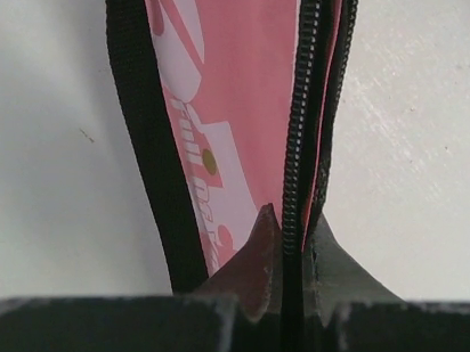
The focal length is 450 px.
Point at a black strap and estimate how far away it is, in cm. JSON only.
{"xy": [132, 59], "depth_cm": 23.8}
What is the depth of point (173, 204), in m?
0.251
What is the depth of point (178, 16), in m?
0.208
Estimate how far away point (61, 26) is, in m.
0.233
